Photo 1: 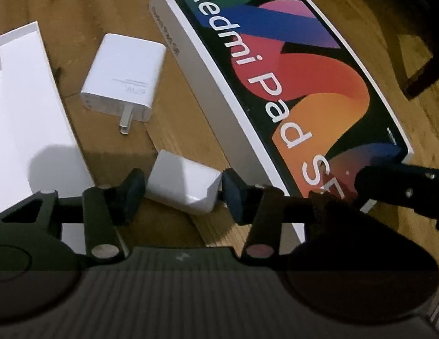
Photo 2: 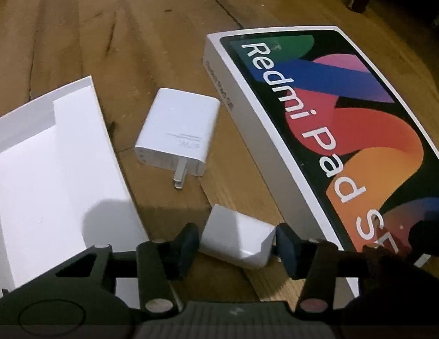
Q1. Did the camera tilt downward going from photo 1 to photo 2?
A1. no

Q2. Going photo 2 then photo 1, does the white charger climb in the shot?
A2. yes

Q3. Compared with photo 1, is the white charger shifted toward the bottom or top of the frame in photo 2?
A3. bottom

